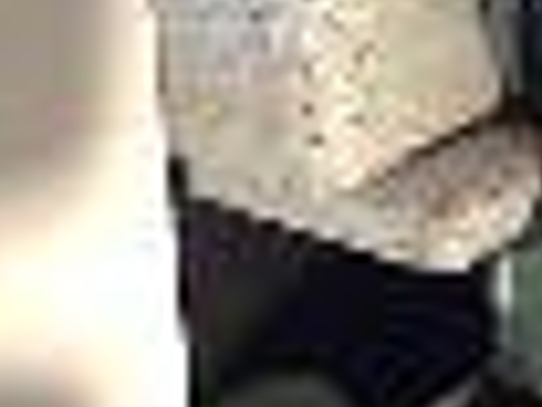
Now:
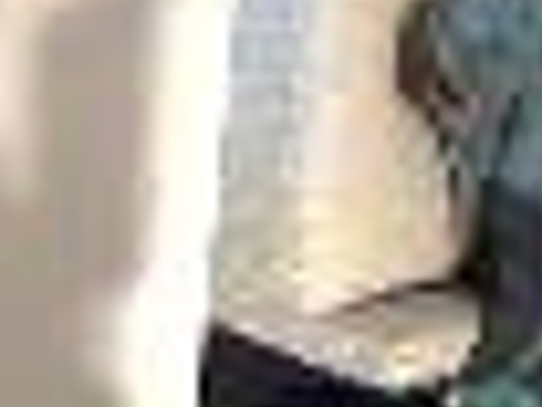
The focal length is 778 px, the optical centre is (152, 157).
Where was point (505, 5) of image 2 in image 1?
out of view
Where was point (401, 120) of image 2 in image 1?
out of view
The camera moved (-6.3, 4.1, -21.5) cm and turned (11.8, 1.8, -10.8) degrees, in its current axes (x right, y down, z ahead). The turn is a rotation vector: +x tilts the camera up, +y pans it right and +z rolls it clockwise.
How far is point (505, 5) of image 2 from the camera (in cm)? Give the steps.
Same point in image 1: out of view, so can't triangulate
Depth ≈ 113.5 cm
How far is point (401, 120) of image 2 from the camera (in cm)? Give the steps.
Same point in image 1: out of view, so can't triangulate
Depth ≈ 119.7 cm
